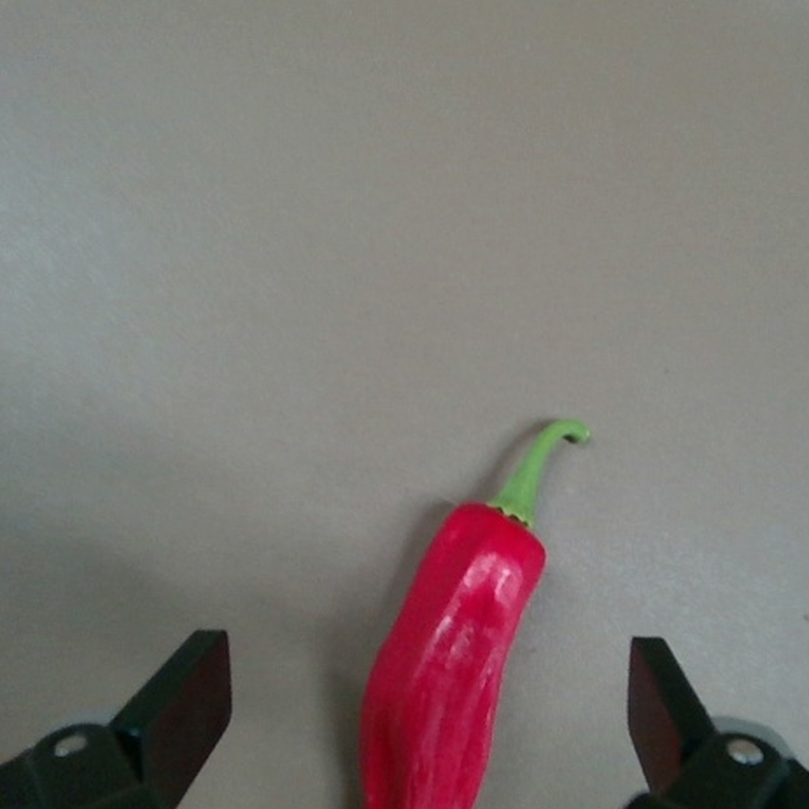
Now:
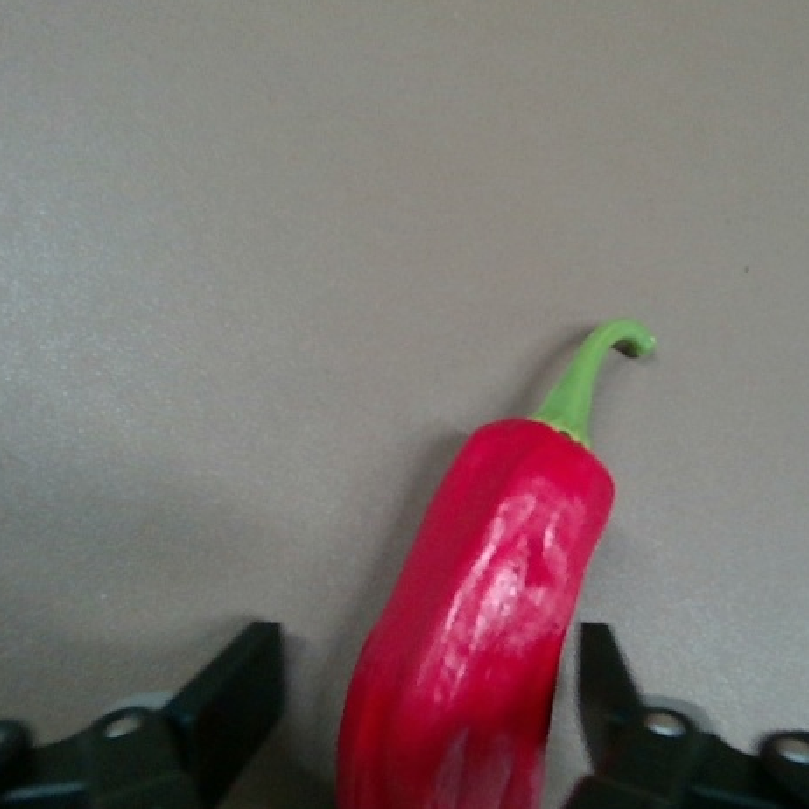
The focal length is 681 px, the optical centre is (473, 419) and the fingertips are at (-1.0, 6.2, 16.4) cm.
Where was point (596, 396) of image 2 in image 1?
[543, 477]
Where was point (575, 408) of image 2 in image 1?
[523, 495]
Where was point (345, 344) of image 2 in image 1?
[361, 436]
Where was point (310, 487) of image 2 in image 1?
[337, 542]
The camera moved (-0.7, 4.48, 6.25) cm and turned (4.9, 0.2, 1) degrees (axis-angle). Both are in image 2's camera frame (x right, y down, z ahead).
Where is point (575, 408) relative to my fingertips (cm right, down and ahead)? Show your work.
Match in image 1: (523, 495)
Lens distortion: small
With the camera's turn undone = (523, 495) rotated by (-4.9, -0.2, -1) degrees = (523, 554)
Shift in y = 554 − 408 = 146 px
Pixels from centre = 554 − 419 = 135 px
Depth = (focal length × move down − pixels from centre × move ahead) / shift = (681 × 4.48 − 135 × 6.25) / 146 = (3050.88 − 843.75) / 146 = 2207.13 / 146 = 15.1 cm
Right of the camera = (x − centre x) × depth / focal length = (575 − 473) × 15.1 / 681 = 2.3 cm
Down from the camera = (y − centre y) × depth / focal length = (408 − 419) × 15.1 / 681 = -0.2 cm
Offset = (right, down, depth) − fingertips = (2.3, -0.2, 15.1) − (-1.0, 6.2, 16.4) = (3.3, -6.4, -1.3) cm
Between the fingers? no
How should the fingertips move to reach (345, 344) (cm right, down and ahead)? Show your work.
Match in image 1: (361, 436)
Lens distortion: small
With the camera's turn undone = (361, 436) rotated by (-4.9, -0.2, -1) degrees = (359, 497)
Shift in y = 497 − 344 = 153 px
Pixels from centre = 497 − 419 = 78 px
Depth = (focal length × move down − pixels from centre × move ahead) / shift = (681 × 4.48 − 78 × 6.25) / 153 = (3050.88 − 487.5) / 153 = 2563.38 / 153 = 16.8 cm
Right of the camera = (x − centre x) × depth / focal length = (345 − 473) × 16.8 / 681 = -3.2 cm
Down from the camera = (y − centre y) × depth / focal length = (344 − 419) × 16.8 / 681 = -1.9 cm
Offset = (right, down, depth) − fingertips = (-3.2, -1.9, 16.8) − (-1.0, 6.2, 16.4) = (-2.2, -8.1, 0.4) cm
Between the fingers? no
